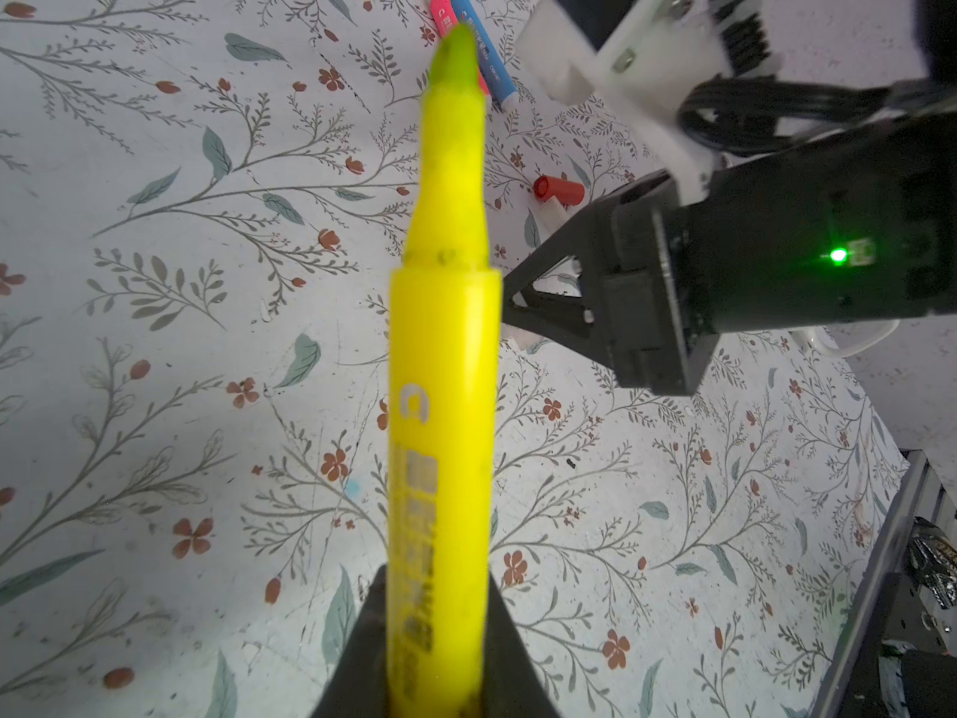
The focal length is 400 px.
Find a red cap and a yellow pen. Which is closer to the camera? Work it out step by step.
Red cap: pixel (560, 188), depth ≈ 30.1 cm
Yellow pen: pixel (444, 285), depth ≈ 5.1 cm
Compare the depths: 5.1 < 30.1
Closer to the camera: yellow pen
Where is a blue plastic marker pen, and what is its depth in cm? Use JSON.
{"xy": [503, 93], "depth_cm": 31.3}
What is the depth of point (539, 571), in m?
0.210
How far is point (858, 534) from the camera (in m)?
0.359
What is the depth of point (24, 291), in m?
0.153
